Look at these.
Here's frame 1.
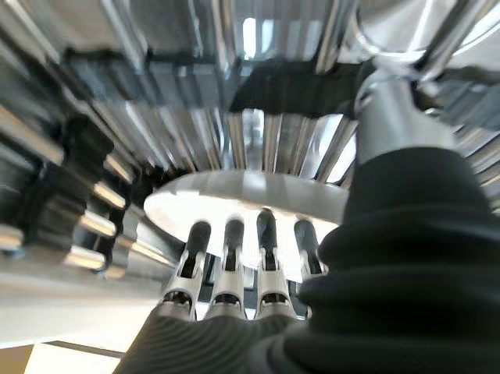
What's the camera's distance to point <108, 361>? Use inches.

14.5 inches.

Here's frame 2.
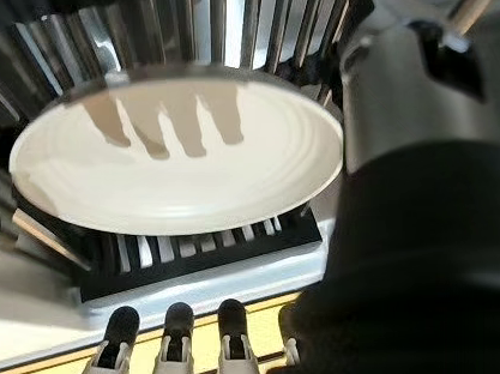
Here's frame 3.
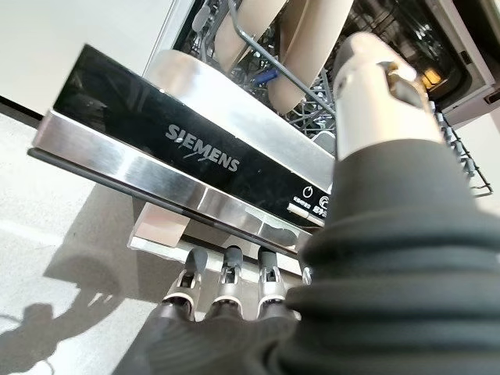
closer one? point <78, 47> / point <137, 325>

Point <78, 47>.

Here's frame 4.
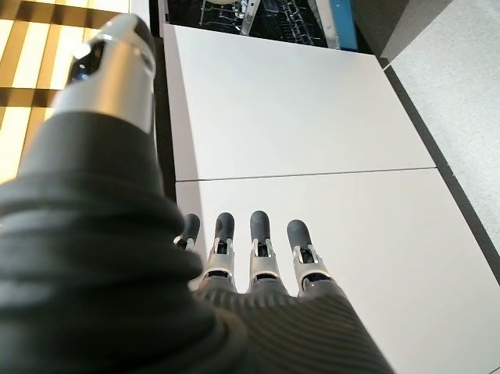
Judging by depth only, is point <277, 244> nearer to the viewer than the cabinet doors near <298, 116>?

Yes.

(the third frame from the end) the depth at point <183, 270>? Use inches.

11.9 inches.

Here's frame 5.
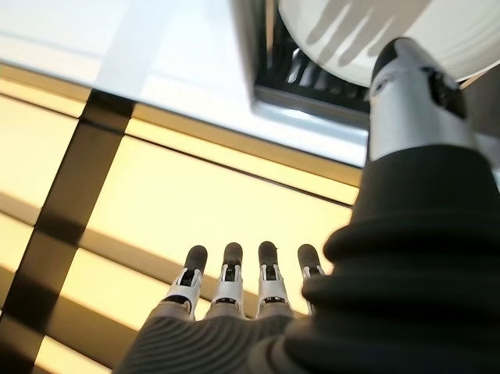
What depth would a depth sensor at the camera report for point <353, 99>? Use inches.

10.6 inches.

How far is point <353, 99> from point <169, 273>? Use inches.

15.9 inches.

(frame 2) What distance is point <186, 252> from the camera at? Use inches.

12.1 inches.

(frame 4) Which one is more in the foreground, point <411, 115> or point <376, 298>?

Point <376, 298>.

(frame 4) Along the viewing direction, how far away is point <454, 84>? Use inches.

25.2 inches.

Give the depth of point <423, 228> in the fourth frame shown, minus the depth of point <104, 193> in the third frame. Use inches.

-3.5 inches.

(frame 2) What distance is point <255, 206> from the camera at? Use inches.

11.9 inches.

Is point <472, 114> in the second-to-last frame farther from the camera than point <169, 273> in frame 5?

Yes.

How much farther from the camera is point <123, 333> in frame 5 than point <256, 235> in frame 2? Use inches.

4.9 inches.

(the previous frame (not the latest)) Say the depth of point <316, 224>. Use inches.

18.0 inches.

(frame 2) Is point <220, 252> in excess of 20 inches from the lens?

No.

